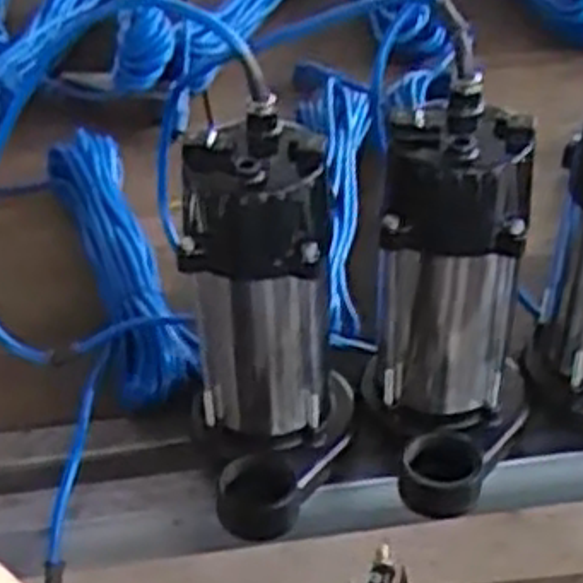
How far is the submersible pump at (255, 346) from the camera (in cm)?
71.1
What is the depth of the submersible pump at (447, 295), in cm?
71.9
